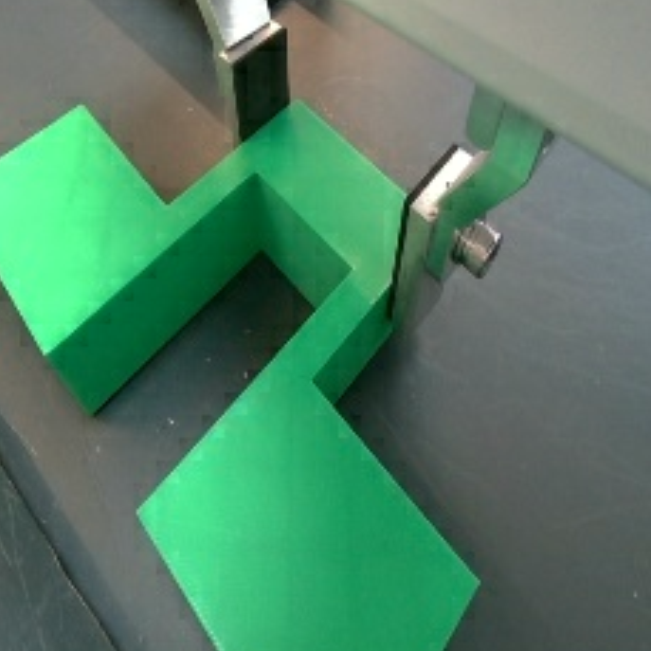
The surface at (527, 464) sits 139 mm from the camera.
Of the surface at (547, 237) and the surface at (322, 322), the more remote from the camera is the surface at (547, 237).
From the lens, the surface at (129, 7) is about 218 mm away.
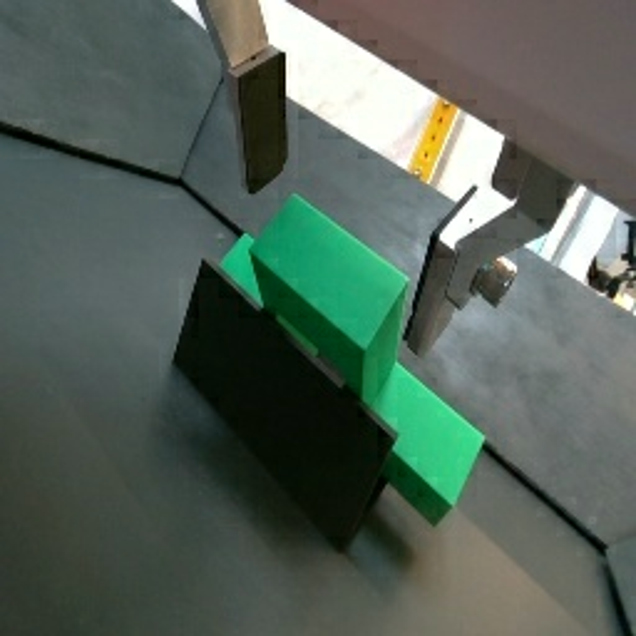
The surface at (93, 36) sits 424 mm from the camera.
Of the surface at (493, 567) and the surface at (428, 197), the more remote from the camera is the surface at (428, 197).
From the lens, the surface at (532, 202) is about 86 mm away.
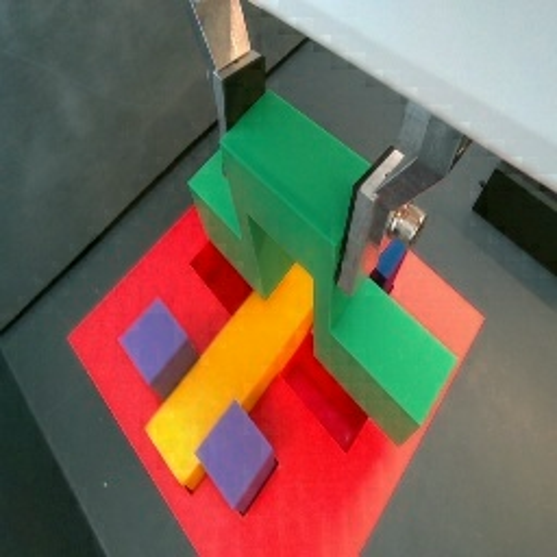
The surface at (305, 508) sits 217 mm from the camera.
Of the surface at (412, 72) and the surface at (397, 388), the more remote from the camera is the surface at (397, 388).
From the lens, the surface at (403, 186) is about 102 mm away.
